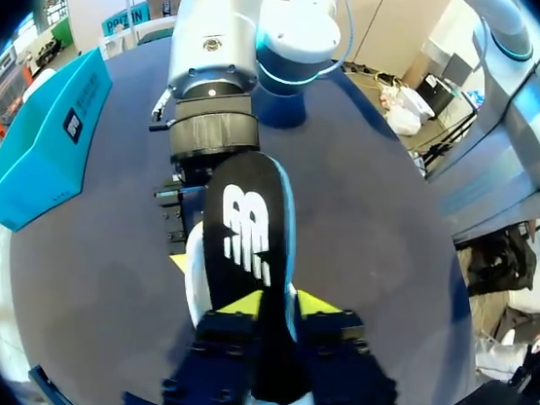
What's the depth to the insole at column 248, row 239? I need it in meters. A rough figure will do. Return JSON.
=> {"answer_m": 0.12}
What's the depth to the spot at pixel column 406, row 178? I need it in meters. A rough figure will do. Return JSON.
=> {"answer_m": 0.33}
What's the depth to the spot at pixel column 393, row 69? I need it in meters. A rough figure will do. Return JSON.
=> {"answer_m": 1.95}
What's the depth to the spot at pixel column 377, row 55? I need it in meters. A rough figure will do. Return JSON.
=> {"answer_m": 1.80}
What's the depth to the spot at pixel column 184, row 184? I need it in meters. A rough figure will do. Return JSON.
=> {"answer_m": 0.19}
